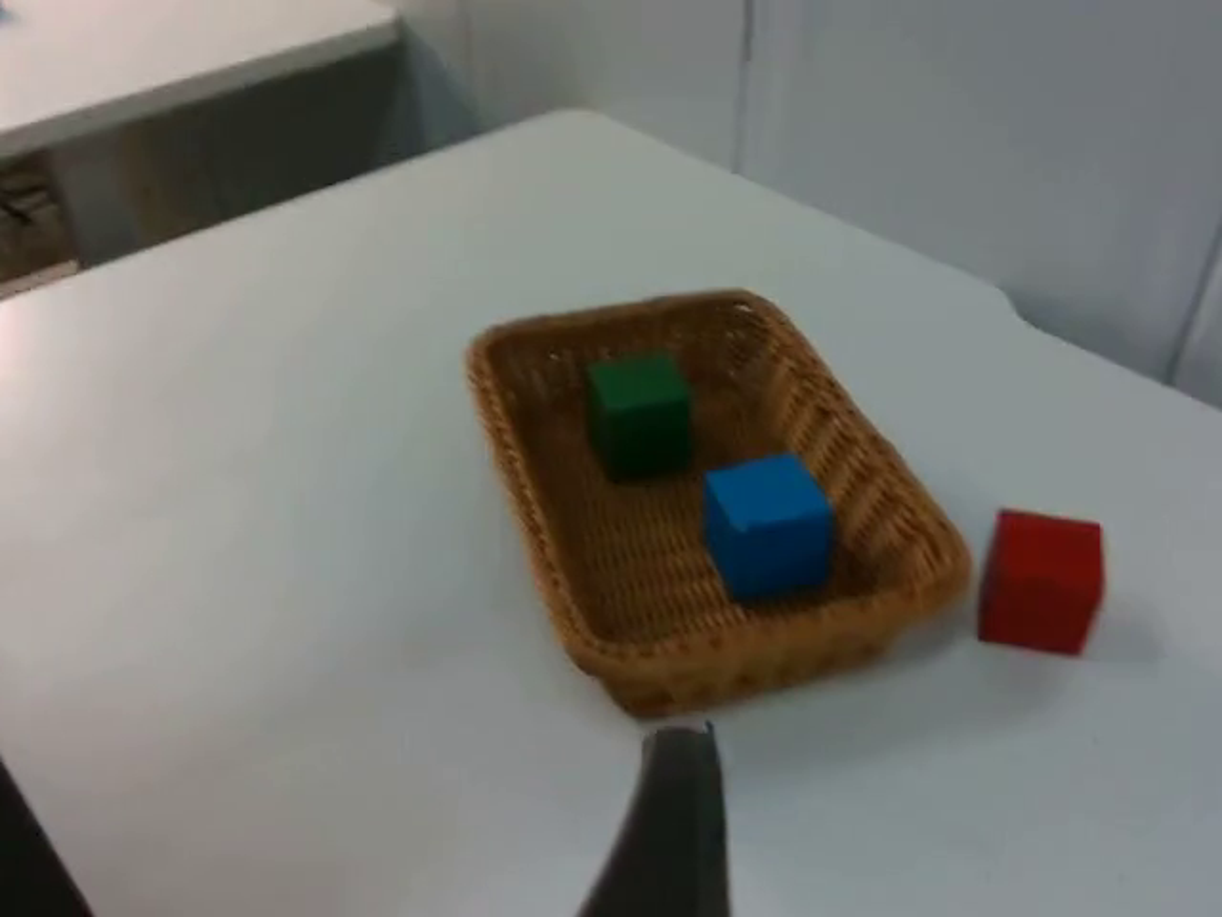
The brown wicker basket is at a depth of 60.4 cm.
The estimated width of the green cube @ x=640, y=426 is 5.9 cm.
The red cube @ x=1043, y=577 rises 5.0 cm from the table.
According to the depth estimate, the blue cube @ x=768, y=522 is 55.7 cm from the camera.
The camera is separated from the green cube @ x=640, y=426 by 64.3 cm.
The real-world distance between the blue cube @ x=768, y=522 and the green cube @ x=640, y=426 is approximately 11.6 cm.
